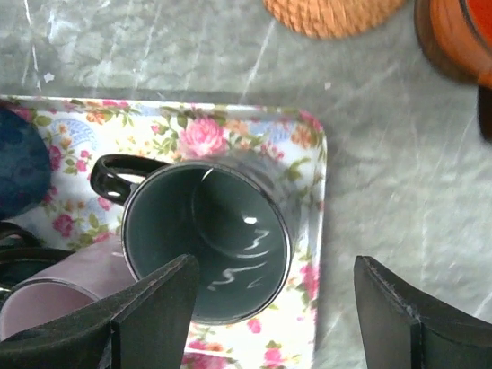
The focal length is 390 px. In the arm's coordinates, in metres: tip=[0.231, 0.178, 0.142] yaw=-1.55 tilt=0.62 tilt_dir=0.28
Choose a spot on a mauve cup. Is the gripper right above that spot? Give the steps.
Mauve cup: pixel (89, 276)
Spot straight below the gripper: (314, 194)
Offset right in the picture ≈ -0.129 m
Offset up in the picture ≈ -0.041 m
Picture right, in the arm's axes = (cos(yaw), sin(yaw)) = (cos(-1.55), sin(-1.55)) = (0.021, -1.000)
Picture up, in the arm's axes = (-sin(yaw), cos(yaw)) = (1.000, 0.021)
Move = offset right * picture right + offset up * picture up = -0.129 * (0.021, -1.000) + (-0.041) * (1.000, 0.021) = (-0.044, 0.128) m
Target = tip + move = (0.231, 0.178) + (-0.044, 0.128) = (0.187, 0.306) m
Distance to move = sqrt((-0.044)^2 + 0.128^2) = 0.135 m
Lined up (within 0.02 m)? 0.135 >= 0.02, so no
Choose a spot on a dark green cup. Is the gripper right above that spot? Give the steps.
Dark green cup: pixel (213, 208)
Spot straight below the gripper: (314, 194)
Offset right in the picture ≈ -0.070 m
Offset up in the picture ≈ -0.012 m
Picture right, in the arm's axes = (cos(yaw), sin(yaw)) = (cos(-1.55), sin(-1.55)) = (0.021, -1.000)
Picture up, in the arm's axes = (-sin(yaw), cos(yaw)) = (1.000, 0.021)
Move = offset right * picture right + offset up * picture up = -0.070 * (0.021, -1.000) + (-0.012) * (1.000, 0.021) = (-0.013, 0.070) m
Target = tip + move = (0.231, 0.178) + (-0.013, 0.070) = (0.218, 0.248) m
Distance to move = sqrt((-0.013)^2 + 0.070^2) = 0.071 m
Lined up (within 0.02 m)? 0.071 >= 0.02, so no
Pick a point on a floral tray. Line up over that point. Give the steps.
Floral tray: pixel (256, 352)
Spot straight below the gripper: (314, 194)
Offset right in the picture ≈ -0.047 m
Offset up in the picture ≈ -0.136 m
Picture right, in the arm's axes = (cos(yaw), sin(yaw)) = (cos(-1.55), sin(-1.55)) = (0.021, -1.000)
Picture up, in the arm's axes = (-sin(yaw), cos(yaw)) = (1.000, 0.021)
Move = offset right * picture right + offset up * picture up = -0.047 * (0.021, -1.000) + (-0.136) * (1.000, 0.021) = (-0.137, 0.044) m
Target = tip + move = (0.231, 0.178) + (-0.137, 0.044) = (0.094, 0.222) m
Distance to move = sqrt((-0.137)^2 + 0.044^2) = 0.144 m
Lined up to begin with (within 0.02 m)? 0.144 >= 0.02, so no
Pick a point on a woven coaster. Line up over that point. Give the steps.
Woven coaster: pixel (321, 18)
Spot straight below the gripper: (314, 194)
Offset right in the picture ≈ 0.001 m
Offset up in the picture ≈ 0.110 m
Picture right, in the arm's axes = (cos(yaw), sin(yaw)) = (cos(-1.55), sin(-1.55)) = (0.021, -1.000)
Picture up, in the arm's axes = (-sin(yaw), cos(yaw)) = (1.000, 0.021)
Move = offset right * picture right + offset up * picture up = 0.001 * (0.021, -1.000) + 0.110 * (1.000, 0.021) = (0.110, 0.001) m
Target = tip + move = (0.231, 0.178) + (0.110, 0.001) = (0.341, 0.179) m
Distance to move = sqrt(0.110^2 + 0.001^2) = 0.110 m
Lined up to begin with (within 0.02 m)? 0.110 >= 0.02, so no
